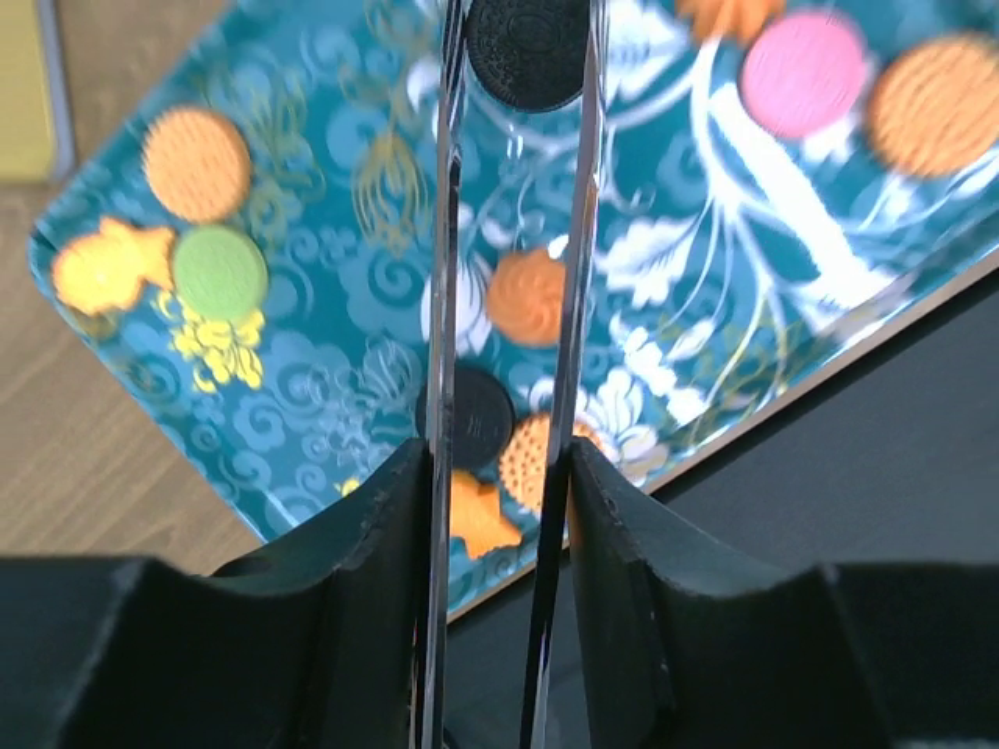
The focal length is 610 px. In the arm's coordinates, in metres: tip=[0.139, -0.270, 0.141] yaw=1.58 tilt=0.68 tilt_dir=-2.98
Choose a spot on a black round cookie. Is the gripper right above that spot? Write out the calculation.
Black round cookie: pixel (484, 406)
Where the gripper would land: (536, 358)
Error right in the image: about -0.022 m
Error up in the image: about -0.019 m
Image right, in the arm's axes = (cos(yaw), sin(yaw)) = (cos(1.58), sin(1.58)) = (-0.009, 1.000)
Image up, in the arm's axes = (-sin(yaw), cos(yaw)) = (-1.000, -0.009)
Move = error right * image right + error up * image up = -0.022 * (-0.009, 1.000) + (-0.019) * (-1.000, -0.009) = (0.019, -0.022) m
New position = tip + move = (0.139, -0.270) + (0.019, -0.022) = (0.158, -0.292) m
Length of the move = sqrt(0.019^2 + (-0.022)^2) = 0.029 m
Lined up (within 0.02 m)? 0.029 >= 0.02, so no
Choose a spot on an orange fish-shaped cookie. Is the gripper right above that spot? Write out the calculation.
Orange fish-shaped cookie: pixel (102, 272)
Where the gripper would land: (536, 358)
Error right in the image: about -0.200 m
Error up in the image: about 0.041 m
Image right, in the arm's axes = (cos(yaw), sin(yaw)) = (cos(1.58), sin(1.58)) = (-0.009, 1.000)
Image up, in the arm's axes = (-sin(yaw), cos(yaw)) = (-1.000, -0.009)
Move = error right * image right + error up * image up = -0.200 * (-0.009, 1.000) + 0.041 * (-1.000, -0.009) = (-0.039, -0.200) m
New position = tip + move = (0.139, -0.270) + (-0.039, -0.200) = (0.100, -0.470) m
Length of the move = sqrt((-0.039)^2 + (-0.200)^2) = 0.204 m
Lined up (within 0.02 m)? 0.204 >= 0.02, so no
